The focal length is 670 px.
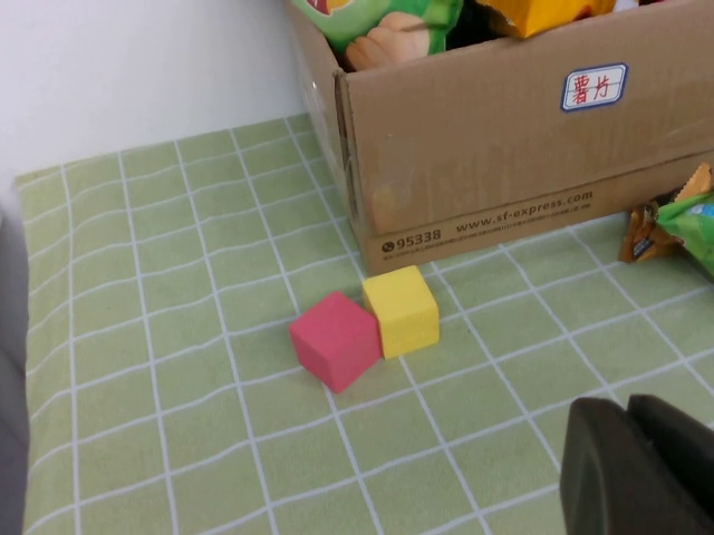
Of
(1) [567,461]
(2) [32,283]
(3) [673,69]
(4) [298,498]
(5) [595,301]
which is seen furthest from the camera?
(2) [32,283]

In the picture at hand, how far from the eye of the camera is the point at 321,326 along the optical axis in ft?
1.245

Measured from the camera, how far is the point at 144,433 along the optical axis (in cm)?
38.5

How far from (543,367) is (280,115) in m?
0.338

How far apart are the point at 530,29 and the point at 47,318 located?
0.362 metres

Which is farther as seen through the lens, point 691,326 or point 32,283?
point 32,283

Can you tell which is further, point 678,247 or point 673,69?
point 678,247

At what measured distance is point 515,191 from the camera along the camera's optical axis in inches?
16.43

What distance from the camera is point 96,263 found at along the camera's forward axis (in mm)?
491

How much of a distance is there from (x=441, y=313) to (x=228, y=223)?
18.3 centimetres

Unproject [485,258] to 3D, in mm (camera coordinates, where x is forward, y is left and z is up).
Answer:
(451, -89, 12)

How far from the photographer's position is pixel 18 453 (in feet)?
2.456

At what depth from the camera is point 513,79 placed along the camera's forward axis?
0.357m

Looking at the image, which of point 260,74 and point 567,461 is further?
point 260,74

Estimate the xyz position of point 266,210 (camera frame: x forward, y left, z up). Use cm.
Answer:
(51.5, 6.7, 5.1)

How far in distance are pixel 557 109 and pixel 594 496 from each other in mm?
322

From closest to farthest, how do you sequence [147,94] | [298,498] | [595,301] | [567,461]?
[567,461], [298,498], [595,301], [147,94]

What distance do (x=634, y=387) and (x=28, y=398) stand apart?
1.198ft

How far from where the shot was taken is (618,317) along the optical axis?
406mm

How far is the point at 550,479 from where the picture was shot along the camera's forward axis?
13.36 inches

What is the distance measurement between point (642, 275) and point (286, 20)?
0.335 metres

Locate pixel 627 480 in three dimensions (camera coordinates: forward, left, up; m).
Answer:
(0.084, -0.034, -0.025)

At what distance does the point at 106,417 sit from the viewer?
39.6cm
